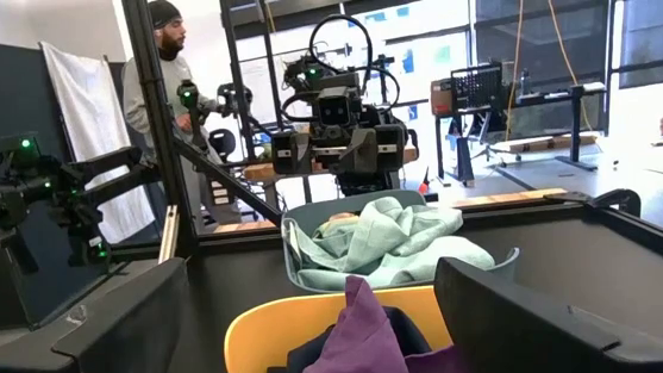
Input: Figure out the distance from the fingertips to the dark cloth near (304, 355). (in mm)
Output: roughly 156 mm
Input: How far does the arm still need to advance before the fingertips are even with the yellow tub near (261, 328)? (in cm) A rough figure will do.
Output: 13 cm in the pointing direction.
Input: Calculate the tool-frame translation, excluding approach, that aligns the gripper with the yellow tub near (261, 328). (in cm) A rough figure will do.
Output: It's 3 cm left and 11 cm down.
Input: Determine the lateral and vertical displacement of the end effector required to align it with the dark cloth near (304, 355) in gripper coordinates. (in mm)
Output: Move the gripper 1 mm right and 116 mm down.
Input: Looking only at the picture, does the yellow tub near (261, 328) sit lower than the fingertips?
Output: Yes.
